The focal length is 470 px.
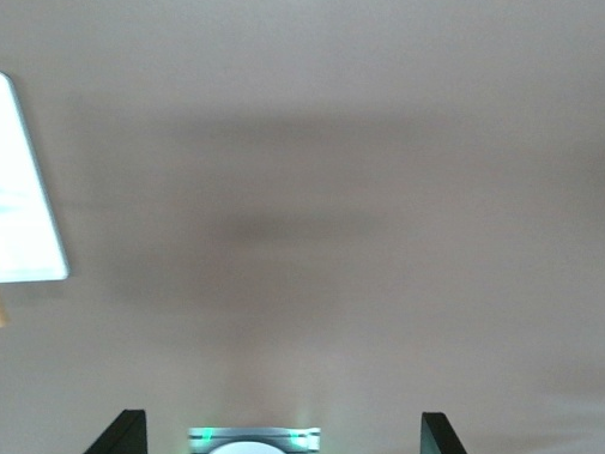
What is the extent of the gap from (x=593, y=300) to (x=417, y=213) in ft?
0.954

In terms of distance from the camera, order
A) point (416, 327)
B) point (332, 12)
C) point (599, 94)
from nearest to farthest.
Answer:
1. point (332, 12)
2. point (599, 94)
3. point (416, 327)

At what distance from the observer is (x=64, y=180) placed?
533mm

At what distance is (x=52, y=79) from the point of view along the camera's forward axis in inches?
19.27

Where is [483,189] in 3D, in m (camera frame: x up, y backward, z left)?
(0.044, -0.549, -0.216)

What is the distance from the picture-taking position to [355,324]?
624 millimetres

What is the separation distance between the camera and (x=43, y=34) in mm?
472

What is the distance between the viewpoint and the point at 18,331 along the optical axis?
614mm

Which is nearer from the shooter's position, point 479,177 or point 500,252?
point 479,177

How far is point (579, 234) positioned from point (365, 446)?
0.446 m

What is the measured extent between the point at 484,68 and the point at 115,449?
499mm

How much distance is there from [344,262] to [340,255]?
0.45 inches

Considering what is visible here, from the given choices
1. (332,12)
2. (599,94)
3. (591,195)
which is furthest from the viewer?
(591,195)

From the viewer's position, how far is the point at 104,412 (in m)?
0.677

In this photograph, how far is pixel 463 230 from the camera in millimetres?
570

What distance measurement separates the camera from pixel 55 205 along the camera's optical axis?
545mm

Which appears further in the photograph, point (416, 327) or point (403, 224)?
point (416, 327)

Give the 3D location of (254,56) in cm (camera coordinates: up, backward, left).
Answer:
(17.4, -48.5, 4.9)

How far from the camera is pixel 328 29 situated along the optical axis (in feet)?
1.561

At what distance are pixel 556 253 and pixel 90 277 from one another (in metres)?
0.594

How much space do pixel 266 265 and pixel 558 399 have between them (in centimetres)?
50.4

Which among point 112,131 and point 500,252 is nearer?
point 112,131

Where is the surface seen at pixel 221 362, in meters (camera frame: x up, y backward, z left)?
(-0.190, -0.644, 0.113)
